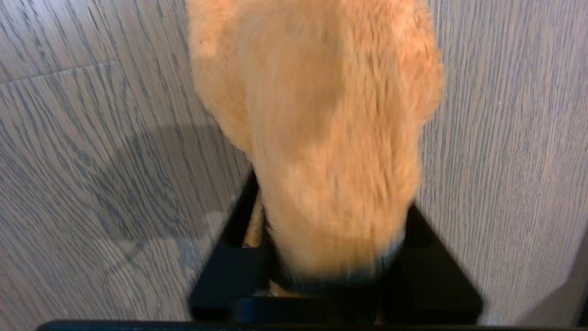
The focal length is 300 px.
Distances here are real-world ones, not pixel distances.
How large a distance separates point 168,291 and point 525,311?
388mm

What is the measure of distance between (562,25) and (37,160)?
0.359 m

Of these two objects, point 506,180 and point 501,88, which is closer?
point 501,88

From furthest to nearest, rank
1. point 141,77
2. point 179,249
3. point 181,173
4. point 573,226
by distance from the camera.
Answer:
point 573,226, point 179,249, point 181,173, point 141,77

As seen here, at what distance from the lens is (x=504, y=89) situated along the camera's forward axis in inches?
8.36

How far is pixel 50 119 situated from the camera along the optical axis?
0.580 feet

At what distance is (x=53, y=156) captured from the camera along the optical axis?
7.32 inches

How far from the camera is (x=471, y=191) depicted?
249 millimetres

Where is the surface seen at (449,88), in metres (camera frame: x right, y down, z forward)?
(0.111, -0.053, 0.205)

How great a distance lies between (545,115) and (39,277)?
1.346 feet

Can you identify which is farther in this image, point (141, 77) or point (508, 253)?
point (508, 253)

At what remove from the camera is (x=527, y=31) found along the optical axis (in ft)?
0.644

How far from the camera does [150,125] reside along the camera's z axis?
7.32 inches

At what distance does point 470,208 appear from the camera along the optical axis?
0.257 m

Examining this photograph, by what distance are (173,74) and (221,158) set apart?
0.061 metres

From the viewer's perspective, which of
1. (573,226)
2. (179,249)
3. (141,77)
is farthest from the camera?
(573,226)

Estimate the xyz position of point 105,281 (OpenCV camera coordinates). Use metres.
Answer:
(-0.150, 0.095, 0.234)

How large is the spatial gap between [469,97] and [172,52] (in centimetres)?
20.3

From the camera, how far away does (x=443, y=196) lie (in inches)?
9.72

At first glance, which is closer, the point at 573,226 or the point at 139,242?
the point at 139,242

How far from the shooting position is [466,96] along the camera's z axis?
210 mm

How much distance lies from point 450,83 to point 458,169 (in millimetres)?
73

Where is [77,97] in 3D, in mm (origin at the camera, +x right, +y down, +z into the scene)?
(-127, -39, 173)
